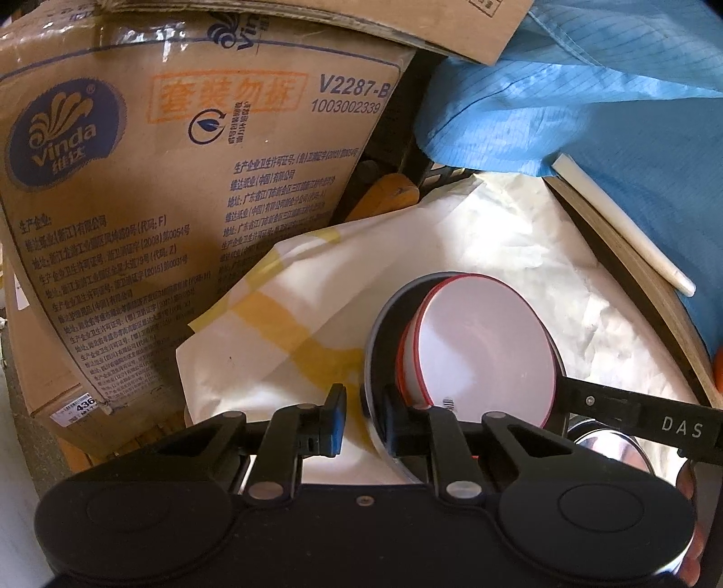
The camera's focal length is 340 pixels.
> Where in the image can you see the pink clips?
This photo doesn't show any pink clips.
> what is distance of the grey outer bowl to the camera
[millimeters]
Roughly 143 mm.
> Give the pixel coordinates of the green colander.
This image doesn't seem to have a green colander in it.
